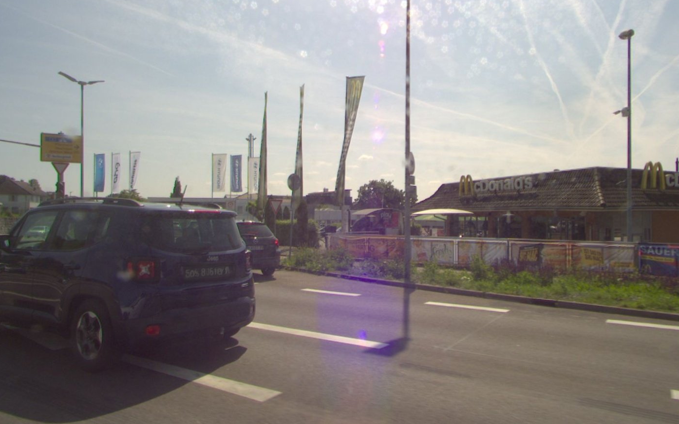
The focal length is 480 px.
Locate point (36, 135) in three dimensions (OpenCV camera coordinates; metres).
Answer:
(-16.44, -4.02, 26.94)

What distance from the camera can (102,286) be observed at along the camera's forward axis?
184 inches

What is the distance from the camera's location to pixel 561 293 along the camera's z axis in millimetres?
8854

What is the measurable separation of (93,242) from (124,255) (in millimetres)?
1230

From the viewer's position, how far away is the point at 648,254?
1427 centimetres

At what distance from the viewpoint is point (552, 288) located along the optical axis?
980 centimetres

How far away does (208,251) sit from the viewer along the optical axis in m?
4.60

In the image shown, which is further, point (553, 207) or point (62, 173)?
point (62, 173)

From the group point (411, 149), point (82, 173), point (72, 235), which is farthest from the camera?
point (82, 173)

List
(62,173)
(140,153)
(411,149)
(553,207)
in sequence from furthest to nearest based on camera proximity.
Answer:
1. (140,153)
2. (62,173)
3. (553,207)
4. (411,149)

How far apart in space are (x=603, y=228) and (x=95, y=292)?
21298 mm

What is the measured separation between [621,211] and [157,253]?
19.4 m

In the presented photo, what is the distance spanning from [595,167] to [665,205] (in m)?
3.09

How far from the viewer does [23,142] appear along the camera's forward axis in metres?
26.7

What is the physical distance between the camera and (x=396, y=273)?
11864 mm

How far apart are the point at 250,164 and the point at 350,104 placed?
25.7 m

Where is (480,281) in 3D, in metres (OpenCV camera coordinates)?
(3.39, 1.60, 11.28)

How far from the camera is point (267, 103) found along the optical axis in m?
28.6

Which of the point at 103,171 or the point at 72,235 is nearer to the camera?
the point at 72,235

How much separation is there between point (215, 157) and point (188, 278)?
150 ft

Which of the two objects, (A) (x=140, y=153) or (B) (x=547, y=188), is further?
(A) (x=140, y=153)

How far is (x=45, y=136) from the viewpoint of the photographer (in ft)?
89.1

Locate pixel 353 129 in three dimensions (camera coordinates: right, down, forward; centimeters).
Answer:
(79, -417, 2517)
